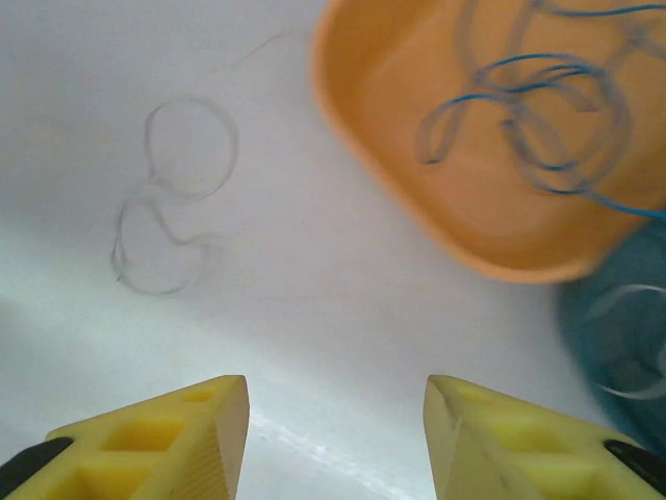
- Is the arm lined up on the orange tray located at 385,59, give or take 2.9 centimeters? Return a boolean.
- false
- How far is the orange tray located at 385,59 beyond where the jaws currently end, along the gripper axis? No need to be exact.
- 19 centimeters
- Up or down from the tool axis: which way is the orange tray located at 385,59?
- up
